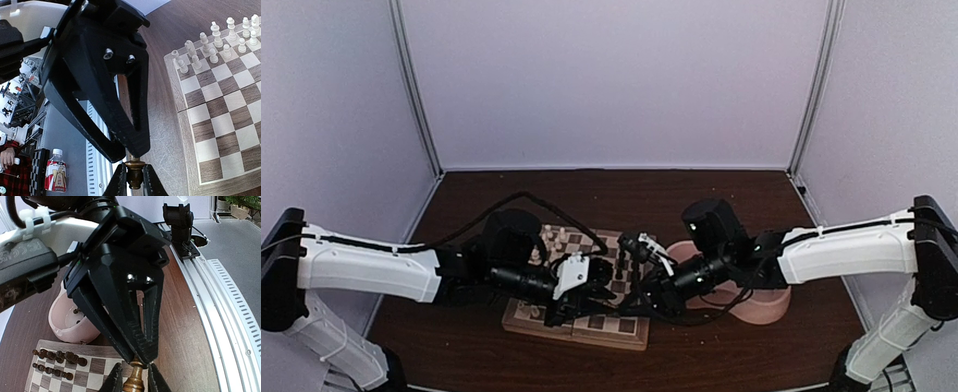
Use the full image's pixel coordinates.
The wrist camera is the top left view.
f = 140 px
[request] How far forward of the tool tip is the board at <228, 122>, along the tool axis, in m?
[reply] 0.072 m
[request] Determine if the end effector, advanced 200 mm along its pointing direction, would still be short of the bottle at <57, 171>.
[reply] no
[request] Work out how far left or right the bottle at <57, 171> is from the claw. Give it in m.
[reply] left by 0.214 m
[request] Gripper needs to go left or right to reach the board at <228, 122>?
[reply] right
